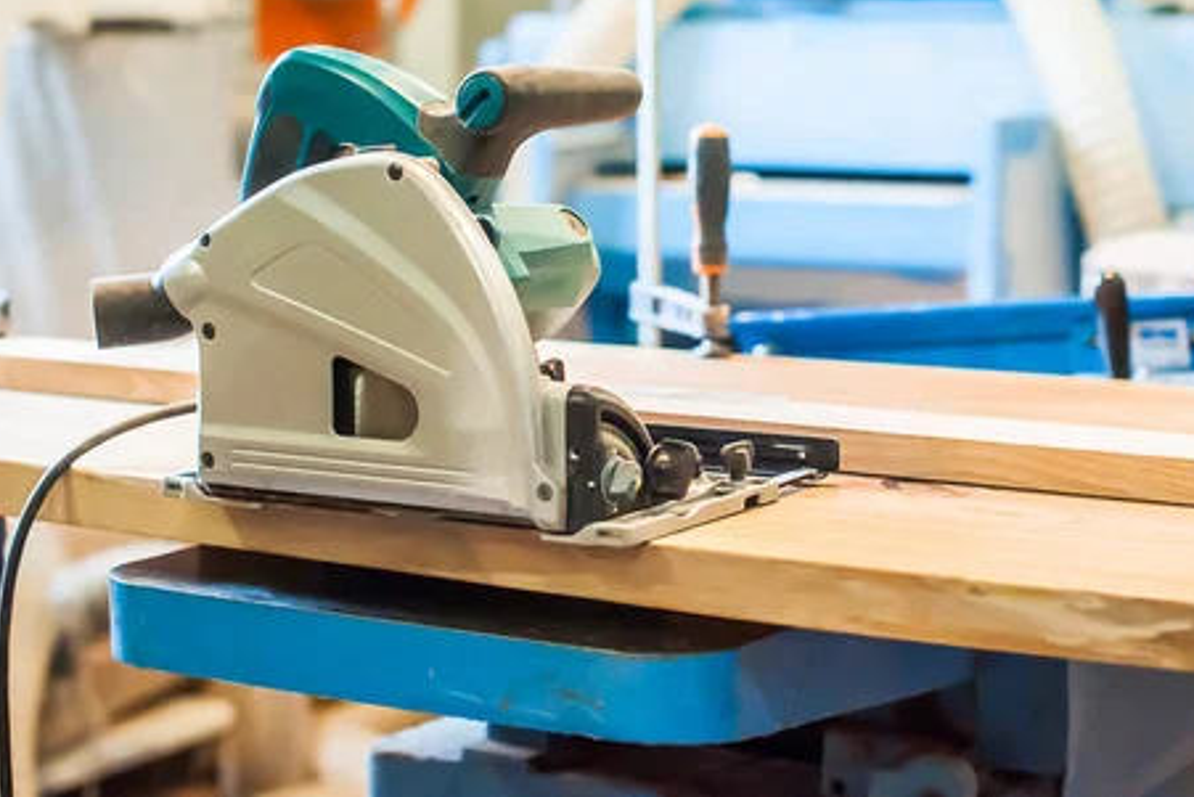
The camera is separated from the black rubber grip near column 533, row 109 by 1.57 meters.
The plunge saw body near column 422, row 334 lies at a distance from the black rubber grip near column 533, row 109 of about 0.13 meters.
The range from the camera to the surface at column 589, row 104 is 1.61 meters.
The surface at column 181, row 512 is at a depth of 1.62 meters.
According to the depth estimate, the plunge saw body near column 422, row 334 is 1.53 meters from the camera.
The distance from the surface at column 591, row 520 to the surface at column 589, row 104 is 0.23 meters.
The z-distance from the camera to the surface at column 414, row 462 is 1.54 meters.
